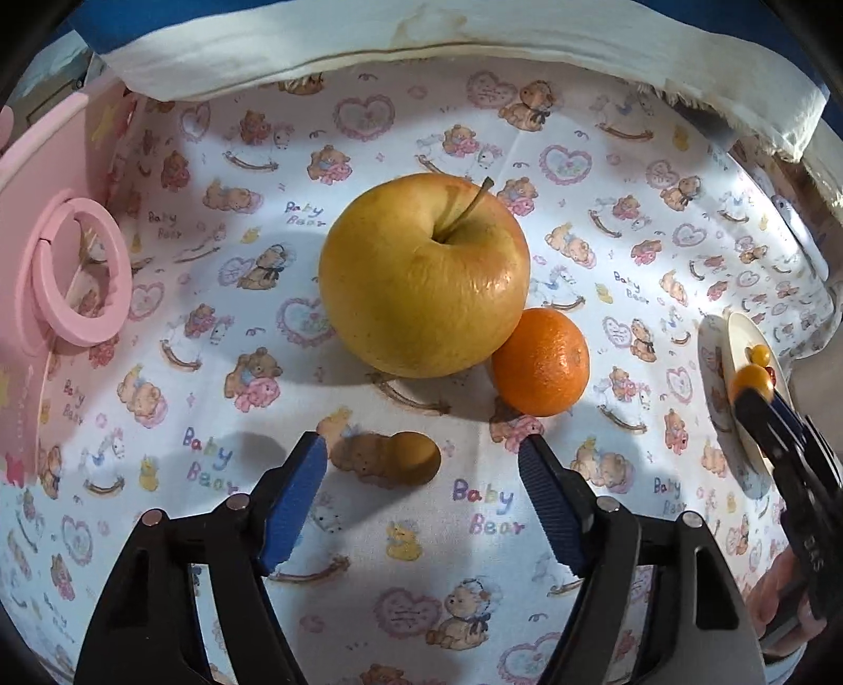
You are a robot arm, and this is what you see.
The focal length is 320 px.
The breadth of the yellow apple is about eight centimetres.
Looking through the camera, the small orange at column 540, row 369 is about thirteen centimetres away.
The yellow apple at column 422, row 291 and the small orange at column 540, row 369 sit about six centimetres from each other.
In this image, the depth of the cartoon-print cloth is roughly twenty-one centimetres.
